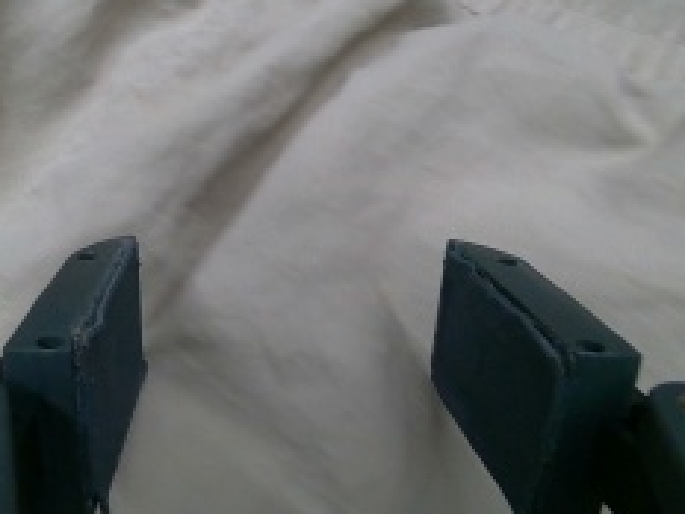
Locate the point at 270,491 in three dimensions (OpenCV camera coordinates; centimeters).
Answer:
(-1.1, 3.5, 9.4)

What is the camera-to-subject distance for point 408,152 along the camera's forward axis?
13.8cm

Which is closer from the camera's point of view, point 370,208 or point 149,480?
point 149,480

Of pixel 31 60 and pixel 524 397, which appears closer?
pixel 524 397

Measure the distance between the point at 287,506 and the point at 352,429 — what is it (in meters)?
0.01

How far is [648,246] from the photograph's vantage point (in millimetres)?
120

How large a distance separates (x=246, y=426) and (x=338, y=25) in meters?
0.11

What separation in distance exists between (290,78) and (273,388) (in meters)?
0.08

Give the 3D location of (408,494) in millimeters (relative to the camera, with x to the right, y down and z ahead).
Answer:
(9, 34, 95)

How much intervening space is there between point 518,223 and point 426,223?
16 mm

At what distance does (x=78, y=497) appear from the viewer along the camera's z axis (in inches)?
2.69

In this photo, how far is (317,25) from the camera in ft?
0.53

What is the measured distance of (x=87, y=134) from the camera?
14.3 centimetres

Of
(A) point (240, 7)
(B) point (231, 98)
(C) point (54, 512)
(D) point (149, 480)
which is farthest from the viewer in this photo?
(A) point (240, 7)

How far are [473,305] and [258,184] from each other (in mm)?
59

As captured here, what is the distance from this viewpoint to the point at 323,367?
102mm

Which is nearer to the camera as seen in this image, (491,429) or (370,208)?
(491,429)

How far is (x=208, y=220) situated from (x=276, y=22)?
0.07 meters

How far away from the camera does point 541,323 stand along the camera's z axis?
77 mm

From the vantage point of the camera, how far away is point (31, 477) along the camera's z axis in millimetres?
67

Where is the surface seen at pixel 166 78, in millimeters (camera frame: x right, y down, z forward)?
(-44, -45, 156)

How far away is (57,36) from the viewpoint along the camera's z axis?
0.16 metres

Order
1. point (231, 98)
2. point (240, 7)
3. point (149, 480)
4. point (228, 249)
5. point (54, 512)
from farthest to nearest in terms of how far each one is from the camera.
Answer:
point (240, 7) > point (231, 98) > point (228, 249) > point (149, 480) > point (54, 512)
